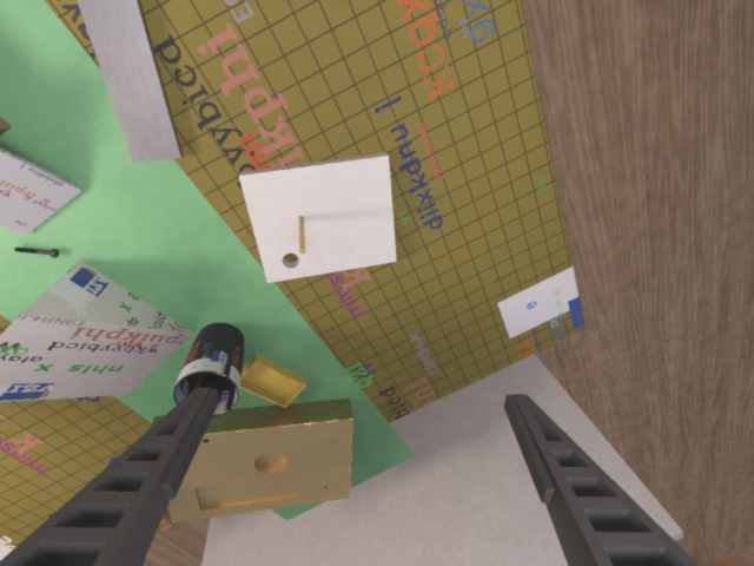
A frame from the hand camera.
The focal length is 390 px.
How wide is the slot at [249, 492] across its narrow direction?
4cm
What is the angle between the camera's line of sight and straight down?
31 degrees
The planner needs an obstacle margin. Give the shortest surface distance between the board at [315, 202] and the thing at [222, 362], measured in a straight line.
6cm
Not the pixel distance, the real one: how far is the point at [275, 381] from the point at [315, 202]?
21cm
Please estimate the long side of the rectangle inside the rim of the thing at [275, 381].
6cm
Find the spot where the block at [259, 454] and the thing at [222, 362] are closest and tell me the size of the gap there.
7cm
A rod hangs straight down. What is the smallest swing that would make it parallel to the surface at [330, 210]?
90 degrees
